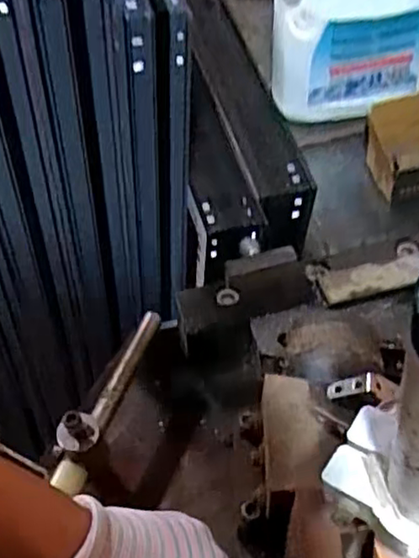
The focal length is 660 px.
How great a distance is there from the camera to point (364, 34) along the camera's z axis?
865mm

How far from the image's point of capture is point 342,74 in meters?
0.894

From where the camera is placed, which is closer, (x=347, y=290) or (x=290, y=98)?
(x=347, y=290)

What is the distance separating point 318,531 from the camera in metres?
0.330

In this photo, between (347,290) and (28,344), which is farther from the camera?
(28,344)

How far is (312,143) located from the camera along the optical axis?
0.941 meters

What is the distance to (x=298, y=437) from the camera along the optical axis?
0.405 meters

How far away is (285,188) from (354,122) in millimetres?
242

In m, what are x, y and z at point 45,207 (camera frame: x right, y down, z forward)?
(-0.176, -0.073, 0.732)

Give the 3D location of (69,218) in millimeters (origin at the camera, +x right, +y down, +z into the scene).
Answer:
(-159, -65, 768)

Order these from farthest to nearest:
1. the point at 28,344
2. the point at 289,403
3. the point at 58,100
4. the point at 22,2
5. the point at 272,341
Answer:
1. the point at 28,344
2. the point at 58,100
3. the point at 22,2
4. the point at 272,341
5. the point at 289,403

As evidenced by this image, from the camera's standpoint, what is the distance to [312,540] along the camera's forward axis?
1.079ft

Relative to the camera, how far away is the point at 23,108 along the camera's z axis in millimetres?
643

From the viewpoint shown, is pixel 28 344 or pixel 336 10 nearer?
pixel 28 344

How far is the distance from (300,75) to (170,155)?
0.902 ft

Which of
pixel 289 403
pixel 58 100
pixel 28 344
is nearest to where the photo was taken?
pixel 289 403

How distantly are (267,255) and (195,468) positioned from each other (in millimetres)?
189

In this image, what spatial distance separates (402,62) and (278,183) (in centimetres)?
27.2

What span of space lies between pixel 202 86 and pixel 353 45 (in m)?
0.198

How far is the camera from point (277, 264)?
558 millimetres

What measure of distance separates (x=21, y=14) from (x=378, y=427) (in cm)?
46.1

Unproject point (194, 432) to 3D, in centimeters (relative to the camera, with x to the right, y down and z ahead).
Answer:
(-1.2, 12.1, 50.4)

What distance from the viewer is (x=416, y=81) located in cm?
92.7
